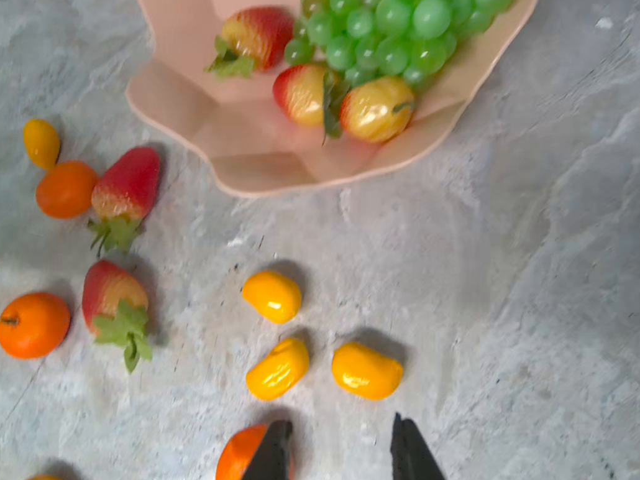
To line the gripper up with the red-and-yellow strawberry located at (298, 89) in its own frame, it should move 23 mm to the left and 30 mm up.
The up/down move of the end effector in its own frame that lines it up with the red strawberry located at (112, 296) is 81 mm down.
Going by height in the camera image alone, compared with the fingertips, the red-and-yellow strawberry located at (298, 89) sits higher.
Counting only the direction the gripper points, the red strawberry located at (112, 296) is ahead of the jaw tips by 151 mm.
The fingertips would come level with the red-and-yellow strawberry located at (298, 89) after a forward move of 202 mm.
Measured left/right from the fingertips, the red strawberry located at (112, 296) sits 142 mm to the left.
